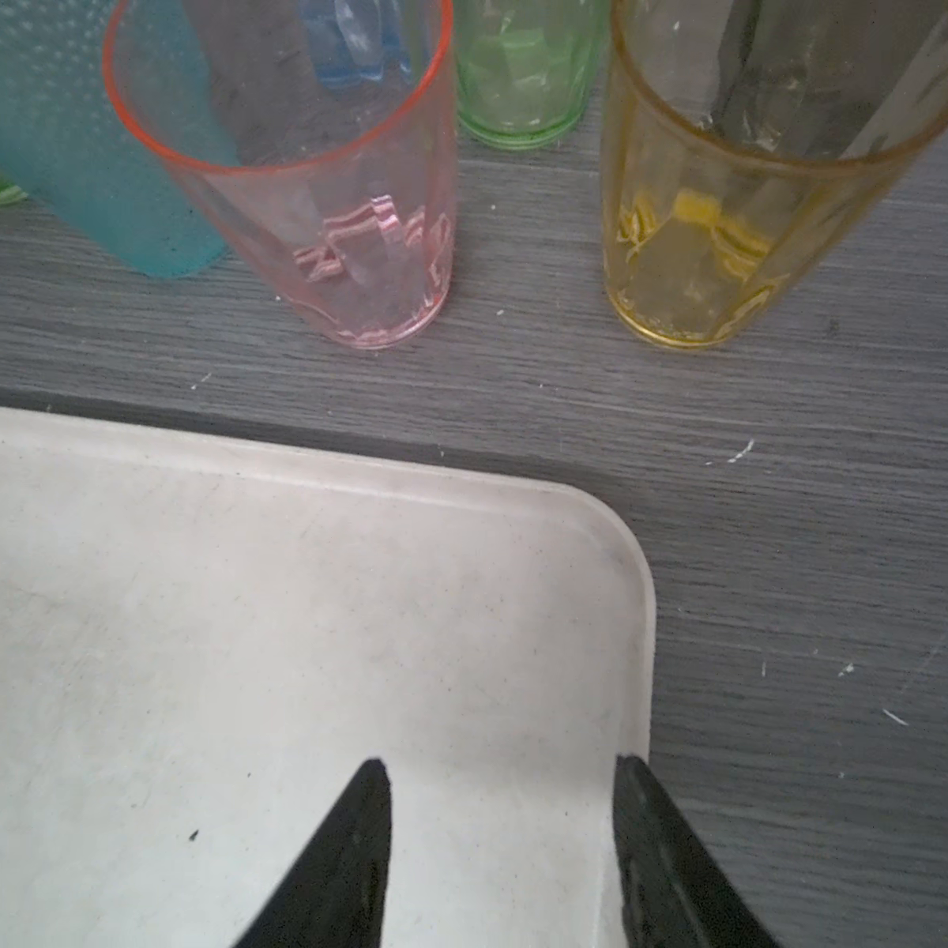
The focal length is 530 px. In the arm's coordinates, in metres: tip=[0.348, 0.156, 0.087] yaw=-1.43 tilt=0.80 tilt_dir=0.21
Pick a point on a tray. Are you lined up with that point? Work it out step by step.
Tray: at (114, 633)
Going straight down, the gripper lands at: (536, 735)
Offset right in the image ~ -0.142 m
Offset up in the image ~ 0.027 m
Image right, in the arm's axes = (cos(yaw), sin(yaw)) = (cos(-1.43), sin(-1.43)) = (0.140, -0.990)
Image up, in the arm's axes = (-sin(yaw), cos(yaw)) = (0.990, 0.140)
Move = offset right * image right + offset up * image up = -0.142 * (0.140, -0.990) + 0.027 * (0.990, 0.140) = (0.007, 0.144) m
Goal = tip + move = (0.348, 0.156) + (0.007, 0.144) = (0.355, 0.300) m
Distance to move = sqrt(0.007**2 + 0.144**2) = 0.144 m
Lined up (within 0.02 m)? 0.144 >= 0.02, so no
